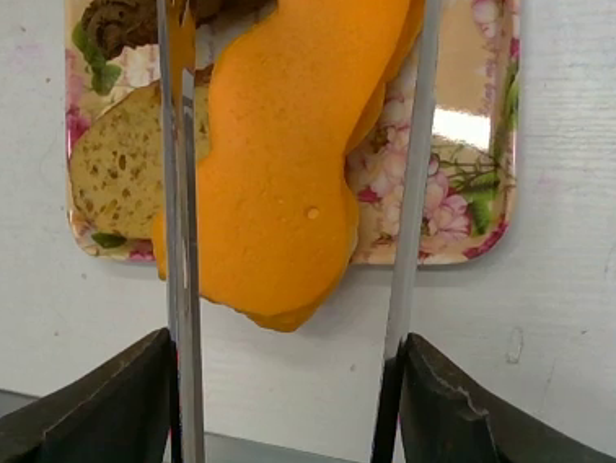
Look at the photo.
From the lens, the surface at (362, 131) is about 0.242 m away.
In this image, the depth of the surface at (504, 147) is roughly 0.235 m.
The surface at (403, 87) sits 0.261 m from the camera.
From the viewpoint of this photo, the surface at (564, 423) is 0.235 m away.
